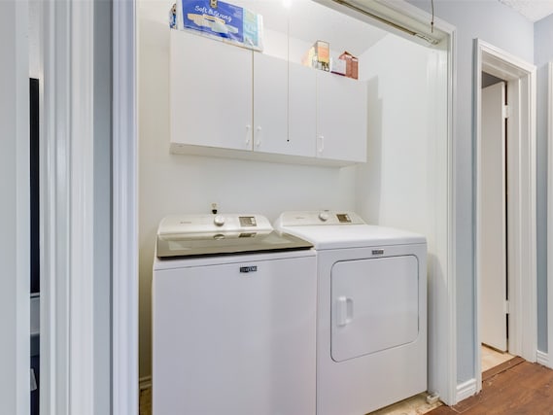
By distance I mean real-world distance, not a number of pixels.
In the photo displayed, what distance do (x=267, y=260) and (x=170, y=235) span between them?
681 millimetres

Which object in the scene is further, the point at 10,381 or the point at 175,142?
the point at 175,142

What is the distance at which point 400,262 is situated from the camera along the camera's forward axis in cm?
152

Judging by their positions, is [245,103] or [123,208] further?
[245,103]

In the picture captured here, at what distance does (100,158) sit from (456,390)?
7.09 ft

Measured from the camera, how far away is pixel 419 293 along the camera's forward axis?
5.15 ft

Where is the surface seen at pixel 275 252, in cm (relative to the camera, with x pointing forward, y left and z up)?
(129, 0, -22)

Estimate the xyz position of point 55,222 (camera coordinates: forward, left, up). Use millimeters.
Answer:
(654, 536, -35)

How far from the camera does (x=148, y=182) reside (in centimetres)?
176

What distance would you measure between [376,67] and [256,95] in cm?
118

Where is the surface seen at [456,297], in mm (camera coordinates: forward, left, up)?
(1561, -1102, -553)

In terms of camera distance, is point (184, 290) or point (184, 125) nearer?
point (184, 290)

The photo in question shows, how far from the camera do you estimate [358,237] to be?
1.49m

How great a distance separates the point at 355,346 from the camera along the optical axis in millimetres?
1402

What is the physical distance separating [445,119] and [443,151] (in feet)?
0.62

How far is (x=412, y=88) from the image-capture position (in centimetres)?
183

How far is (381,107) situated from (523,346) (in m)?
2.17

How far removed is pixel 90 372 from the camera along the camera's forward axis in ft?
2.29

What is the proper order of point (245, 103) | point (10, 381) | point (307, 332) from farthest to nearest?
point (245, 103) → point (307, 332) → point (10, 381)

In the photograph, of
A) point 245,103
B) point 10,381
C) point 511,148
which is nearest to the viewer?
point 10,381

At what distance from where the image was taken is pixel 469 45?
5.29 feet

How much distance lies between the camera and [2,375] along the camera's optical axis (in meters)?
0.61

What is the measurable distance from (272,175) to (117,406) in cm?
163
